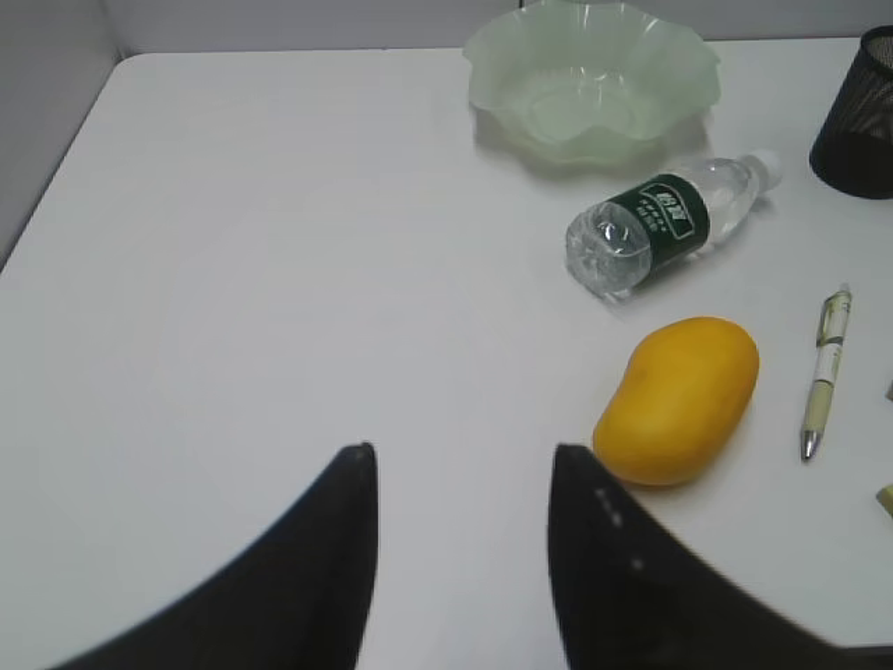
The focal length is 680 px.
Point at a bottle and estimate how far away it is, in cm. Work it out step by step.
Pixel: (689, 208)
Endpoints: (654, 177), (692, 251)
Size in the image = sqrt((692 - 654)^2 + (251 - 177)^2) = 83 px
Actual size: about 5.5 cm
Distance = focal length * actual size / size in the image = 680 * 5.5 / 83 = 45.1 cm
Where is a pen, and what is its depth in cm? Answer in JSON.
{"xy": [835, 310], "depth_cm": 43.9}
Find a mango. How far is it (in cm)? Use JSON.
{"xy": [674, 412], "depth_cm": 34.3}
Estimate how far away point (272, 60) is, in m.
0.669
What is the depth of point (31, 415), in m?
0.400
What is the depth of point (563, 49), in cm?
63.6
